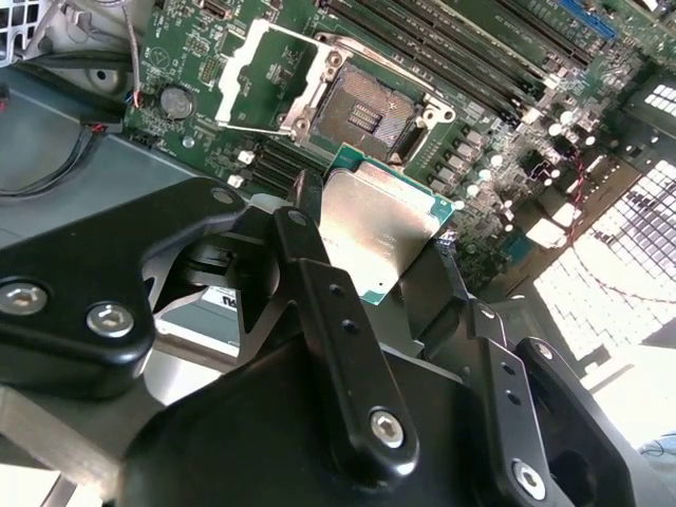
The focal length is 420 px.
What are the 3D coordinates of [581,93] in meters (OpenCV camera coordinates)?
(0.157, -0.101, 0.266)

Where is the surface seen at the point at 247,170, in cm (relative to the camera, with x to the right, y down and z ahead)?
(-6.3, -5.7, 29.7)

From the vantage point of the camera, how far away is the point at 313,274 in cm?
8.8

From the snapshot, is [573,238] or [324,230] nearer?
[324,230]

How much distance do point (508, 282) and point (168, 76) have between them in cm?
28.5

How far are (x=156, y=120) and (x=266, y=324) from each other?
240mm

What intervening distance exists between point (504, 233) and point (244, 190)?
20.4cm

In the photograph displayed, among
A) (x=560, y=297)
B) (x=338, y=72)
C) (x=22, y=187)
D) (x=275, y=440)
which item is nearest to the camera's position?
(x=275, y=440)

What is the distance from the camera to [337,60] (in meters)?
0.254

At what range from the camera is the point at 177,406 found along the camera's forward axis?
6.0 cm

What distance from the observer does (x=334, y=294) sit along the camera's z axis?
8.6 cm

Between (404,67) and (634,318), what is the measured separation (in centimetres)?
19.7

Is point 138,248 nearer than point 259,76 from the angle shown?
Yes

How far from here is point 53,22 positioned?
26.5cm

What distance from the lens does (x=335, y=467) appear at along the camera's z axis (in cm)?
6.0

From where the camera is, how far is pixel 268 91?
27.1 centimetres

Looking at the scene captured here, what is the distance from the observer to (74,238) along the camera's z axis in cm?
7.2

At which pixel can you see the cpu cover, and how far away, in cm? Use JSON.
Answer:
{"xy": [265, 77], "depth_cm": 26.6}
